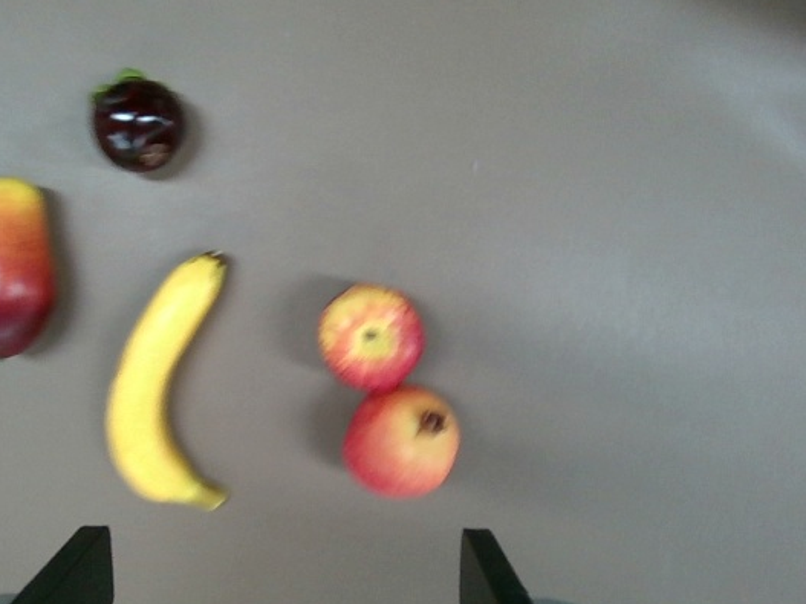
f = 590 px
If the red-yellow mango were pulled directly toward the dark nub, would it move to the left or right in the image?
Right
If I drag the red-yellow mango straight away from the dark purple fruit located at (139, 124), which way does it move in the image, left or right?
Left
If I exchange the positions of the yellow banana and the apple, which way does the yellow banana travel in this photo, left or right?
Right
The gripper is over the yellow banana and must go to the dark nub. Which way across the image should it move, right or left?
Right
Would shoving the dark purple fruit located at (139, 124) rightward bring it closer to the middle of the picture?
Yes
